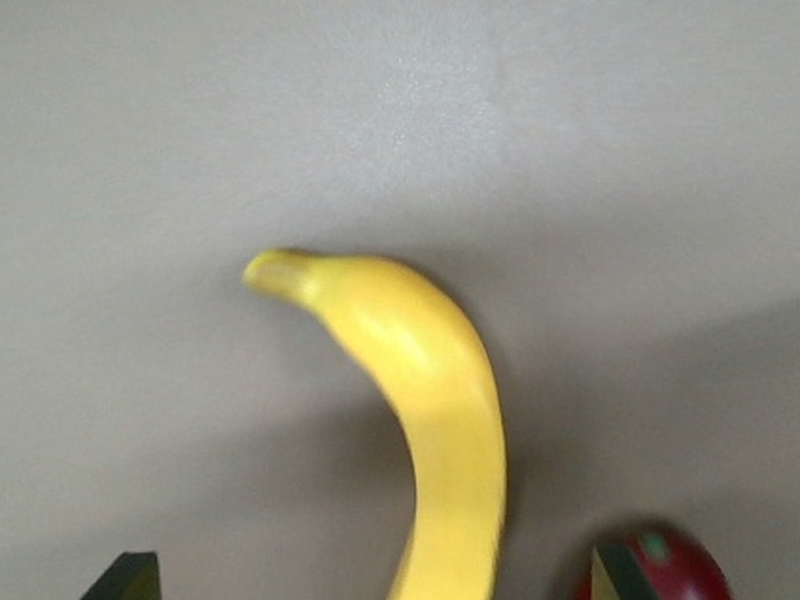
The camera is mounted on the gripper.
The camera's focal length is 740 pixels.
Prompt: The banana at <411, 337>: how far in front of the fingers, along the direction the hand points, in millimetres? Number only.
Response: 78

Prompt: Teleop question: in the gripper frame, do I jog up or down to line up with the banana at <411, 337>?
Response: up

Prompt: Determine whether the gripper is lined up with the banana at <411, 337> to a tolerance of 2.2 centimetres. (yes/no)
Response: No

